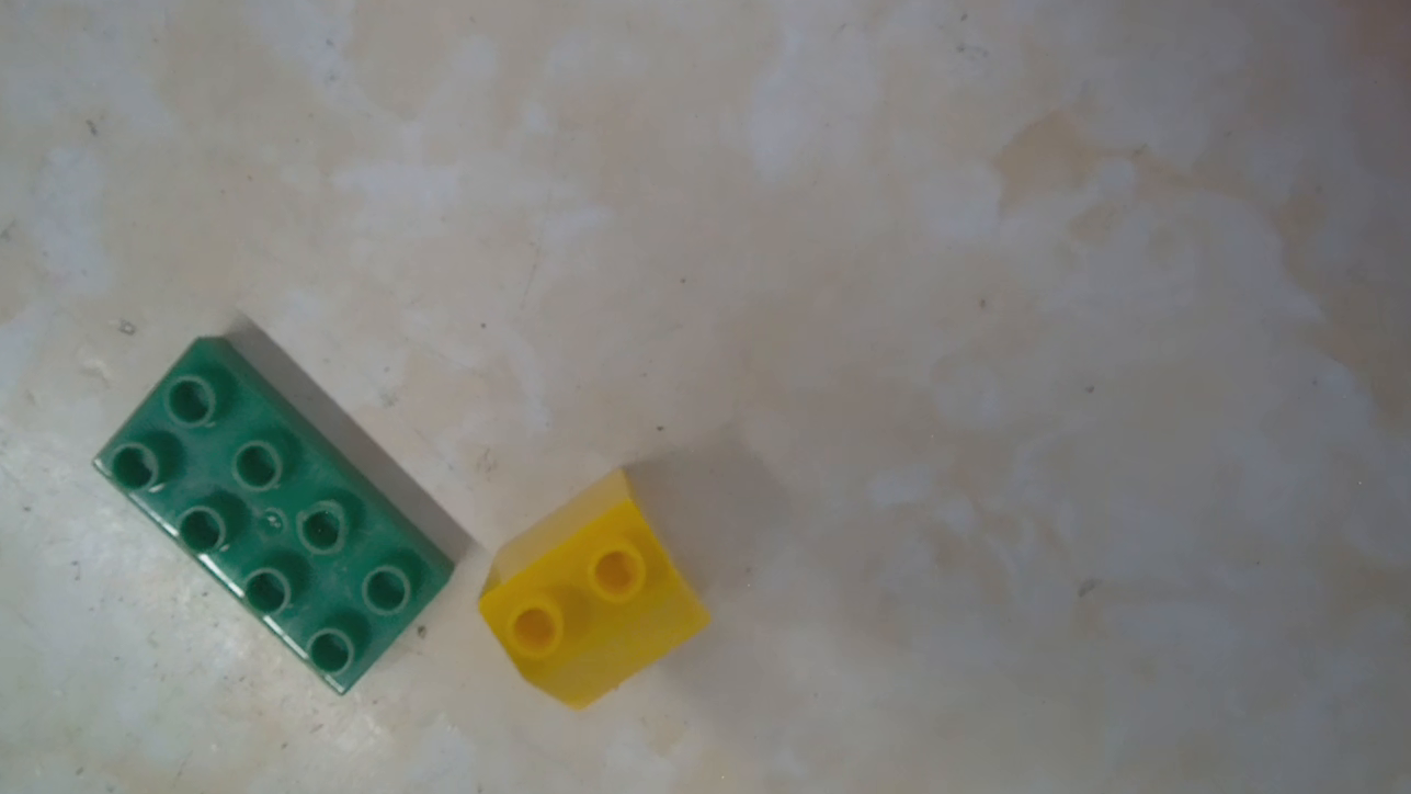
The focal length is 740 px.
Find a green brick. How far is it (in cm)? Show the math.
Pixel: (223, 464)
Edge pixels: (214, 576), (334, 449)
Span in the image = √((334 − 214)² + (576 − 449)²) = 175 px
Physical span ≈ 3.4 cm
Distance from the camera = focal length × physical span ÷ span in the image = 740 × 3.4 ÷ 175 = 14.4 cm
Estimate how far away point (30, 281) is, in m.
0.144
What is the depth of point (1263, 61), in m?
0.141
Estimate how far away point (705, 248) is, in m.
0.145
